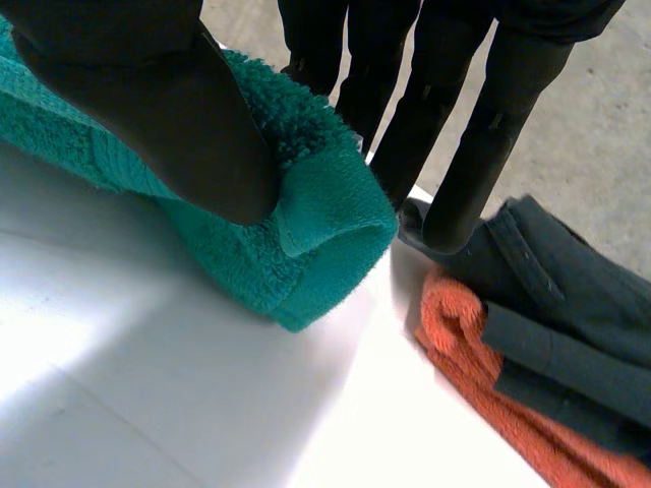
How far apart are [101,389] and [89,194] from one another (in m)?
0.113

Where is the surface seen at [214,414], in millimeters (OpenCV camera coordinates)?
(-42, 67, 154)

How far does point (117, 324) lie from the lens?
16.1cm

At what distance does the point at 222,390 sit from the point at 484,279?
6.18 inches

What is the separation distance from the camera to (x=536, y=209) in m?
0.214

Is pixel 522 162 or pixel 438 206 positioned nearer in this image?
pixel 438 206

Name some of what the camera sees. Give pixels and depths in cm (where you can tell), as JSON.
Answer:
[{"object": "towel", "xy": [305, 233]}, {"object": "orange cloth", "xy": [478, 357], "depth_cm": 23.3}]

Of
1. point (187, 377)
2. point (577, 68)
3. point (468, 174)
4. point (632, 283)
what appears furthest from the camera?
point (577, 68)

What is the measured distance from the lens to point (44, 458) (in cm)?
11.6

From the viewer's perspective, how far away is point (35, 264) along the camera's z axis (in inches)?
6.36

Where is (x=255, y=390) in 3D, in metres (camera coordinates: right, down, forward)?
(-0.029, 0.065, 0.173)

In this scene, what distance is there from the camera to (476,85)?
0.547 meters

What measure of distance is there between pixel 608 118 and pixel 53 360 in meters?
0.629

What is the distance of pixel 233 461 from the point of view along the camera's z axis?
0.473ft

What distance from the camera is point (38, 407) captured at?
0.125m

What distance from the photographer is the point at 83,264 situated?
0.174m

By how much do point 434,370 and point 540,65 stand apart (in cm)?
19.5

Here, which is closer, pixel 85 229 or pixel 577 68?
pixel 85 229
